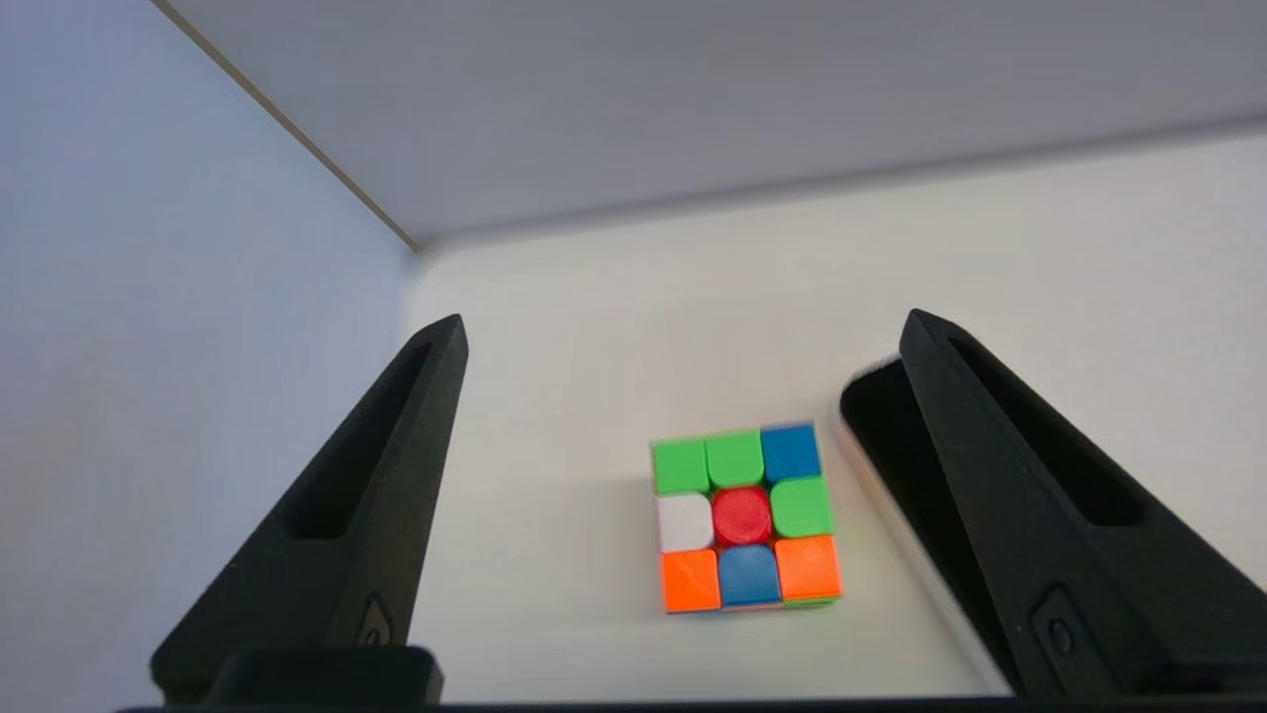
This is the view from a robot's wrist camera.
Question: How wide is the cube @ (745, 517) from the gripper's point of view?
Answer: 0.058 metres

